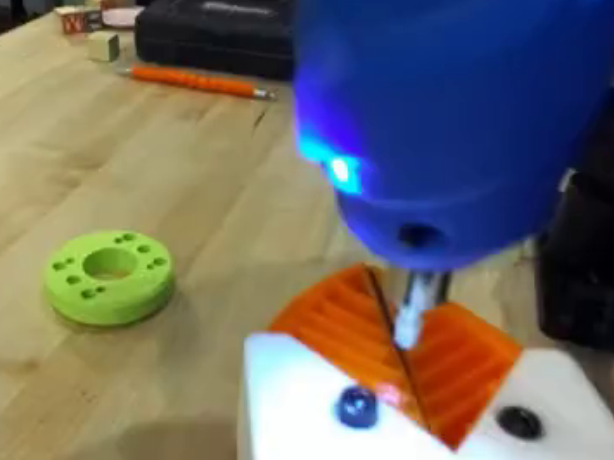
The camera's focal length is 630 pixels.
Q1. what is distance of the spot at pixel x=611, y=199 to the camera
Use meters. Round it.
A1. Around 0.44 m.

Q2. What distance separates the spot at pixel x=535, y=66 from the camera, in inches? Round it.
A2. Around 3 in.

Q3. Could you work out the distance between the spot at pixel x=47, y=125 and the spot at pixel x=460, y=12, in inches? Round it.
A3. Around 25 in.

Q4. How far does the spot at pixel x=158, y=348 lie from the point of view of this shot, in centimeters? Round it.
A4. Around 39 cm.

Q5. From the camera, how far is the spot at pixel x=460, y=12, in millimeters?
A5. Around 82 mm.

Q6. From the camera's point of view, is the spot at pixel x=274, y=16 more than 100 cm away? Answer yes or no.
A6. No.

